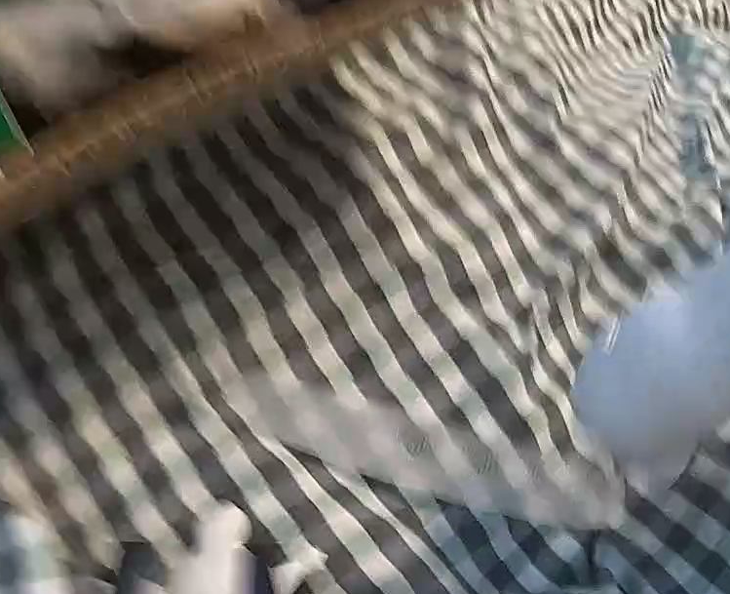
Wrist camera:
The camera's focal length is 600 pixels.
Of the point at <472, 166> and the point at <365, 431>, the shallower in depth is the point at <365, 431>.
The depth at the point at <184, 466> is 23.3 centimetres.
The z-distance from the camera to the point at <299, 156> is 29.9 centimetres.
The segment joining the point at <327, 370> and the point at <279, 284> has a length of 4.5 centimetres.
The Euclidean distance from the point at <541, 447> to the point at <365, 431> measures 8.6 centimetres.
In camera coordinates, the point at <279, 284> has a depth of 27.4 centimetres.
The image puts the point at <541, 447> at a depth of 27.1 centimetres.
